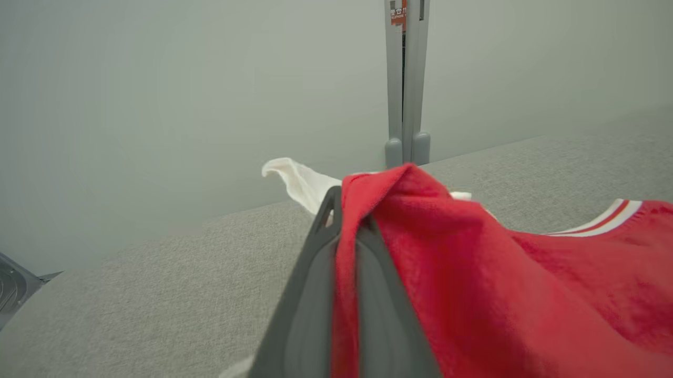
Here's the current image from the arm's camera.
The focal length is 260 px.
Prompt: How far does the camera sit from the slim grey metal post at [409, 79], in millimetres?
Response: 498 mm.

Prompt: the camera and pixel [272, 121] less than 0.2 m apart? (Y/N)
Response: N.

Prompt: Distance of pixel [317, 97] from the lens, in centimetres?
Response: 48.6 cm.

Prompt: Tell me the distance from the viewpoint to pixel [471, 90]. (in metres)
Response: 0.536 m.

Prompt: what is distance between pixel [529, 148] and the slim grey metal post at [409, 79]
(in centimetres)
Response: 27.1 cm.

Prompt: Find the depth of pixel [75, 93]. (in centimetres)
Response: 40.4 cm.

